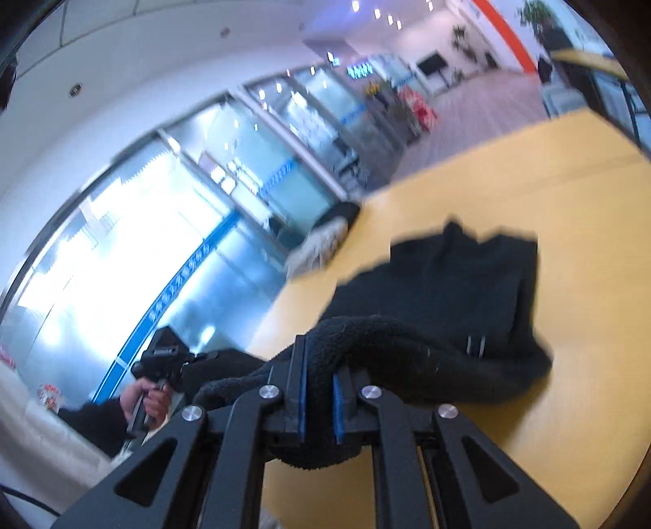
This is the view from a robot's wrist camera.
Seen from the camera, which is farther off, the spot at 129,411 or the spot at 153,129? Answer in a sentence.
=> Between the spot at 129,411 and the spot at 153,129, the greater distance from the camera belongs to the spot at 153,129.
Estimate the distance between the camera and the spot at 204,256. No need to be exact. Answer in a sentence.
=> Looking through the camera, the spot at 204,256 is about 1.8 metres away.
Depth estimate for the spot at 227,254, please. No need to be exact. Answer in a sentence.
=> The photo places the spot at 227,254 at a depth of 1.9 metres.
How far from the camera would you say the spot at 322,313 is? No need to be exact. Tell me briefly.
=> The scene depth at the spot at 322,313 is 0.7 metres.
